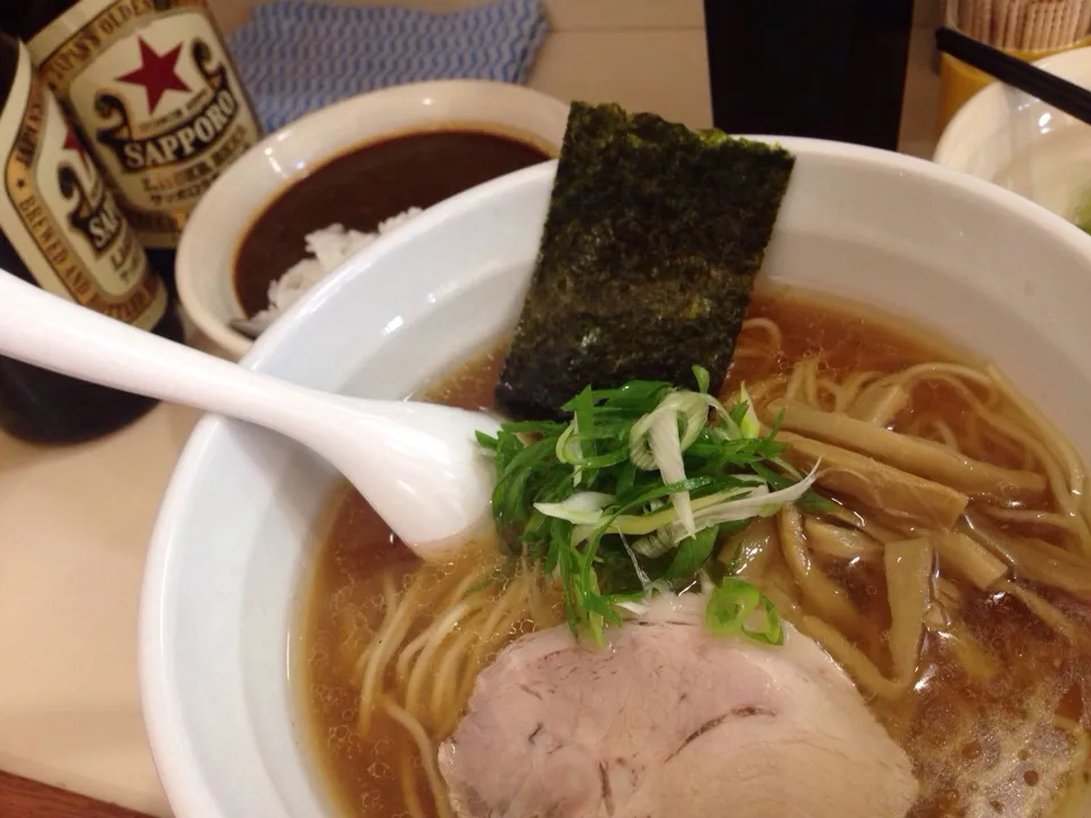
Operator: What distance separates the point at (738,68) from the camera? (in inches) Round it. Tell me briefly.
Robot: The point at (738,68) sits 15 inches from the camera.
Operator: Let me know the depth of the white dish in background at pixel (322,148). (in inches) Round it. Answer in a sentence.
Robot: The white dish in background at pixel (322,148) sits 17 inches from the camera.
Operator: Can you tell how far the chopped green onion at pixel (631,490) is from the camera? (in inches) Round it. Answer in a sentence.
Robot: The depth of the chopped green onion at pixel (631,490) is 13 inches.
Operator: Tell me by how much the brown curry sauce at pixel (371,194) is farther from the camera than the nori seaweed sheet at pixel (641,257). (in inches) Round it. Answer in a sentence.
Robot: From the camera, the brown curry sauce at pixel (371,194) is more distant than the nori seaweed sheet at pixel (641,257) by 3 inches.
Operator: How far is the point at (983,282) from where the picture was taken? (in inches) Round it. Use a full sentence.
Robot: The camera's distance to the point at (983,282) comes out to 13 inches.
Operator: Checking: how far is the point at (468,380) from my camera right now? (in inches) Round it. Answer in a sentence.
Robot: From the viewpoint of this photo, the point at (468,380) is 15 inches away.
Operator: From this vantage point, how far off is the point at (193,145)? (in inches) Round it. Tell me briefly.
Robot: The depth of the point at (193,145) is 16 inches.
